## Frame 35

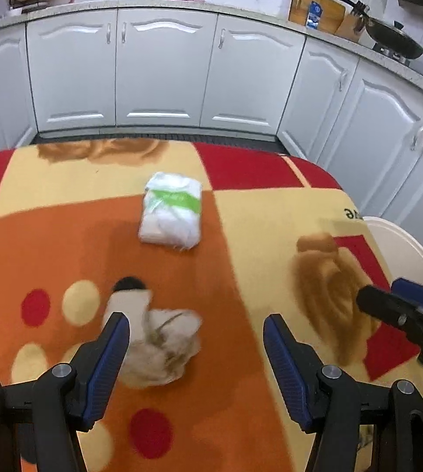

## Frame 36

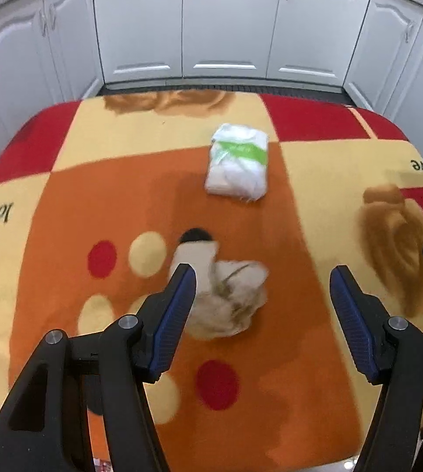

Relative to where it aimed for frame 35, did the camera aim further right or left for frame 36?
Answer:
Left
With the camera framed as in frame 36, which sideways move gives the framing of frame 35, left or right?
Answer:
Right
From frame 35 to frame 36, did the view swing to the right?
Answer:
No
